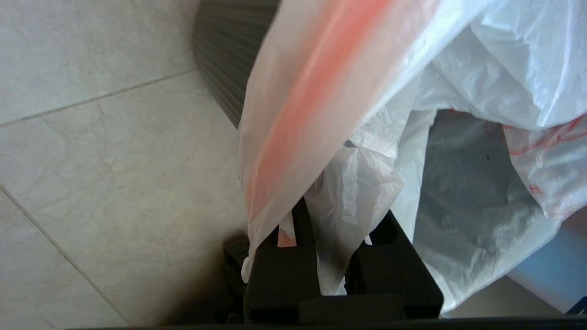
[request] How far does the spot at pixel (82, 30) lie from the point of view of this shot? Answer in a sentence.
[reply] Seen from the camera, the spot at pixel (82, 30) lies at a depth of 29.2 centimetres.
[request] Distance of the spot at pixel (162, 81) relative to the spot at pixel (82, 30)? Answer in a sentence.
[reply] The 3D distance between the spot at pixel (82, 30) and the spot at pixel (162, 81) comes to 8.5 centimetres.
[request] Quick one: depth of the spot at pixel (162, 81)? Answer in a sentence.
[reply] The spot at pixel (162, 81) lies at roughly 35.1 centimetres from the camera.
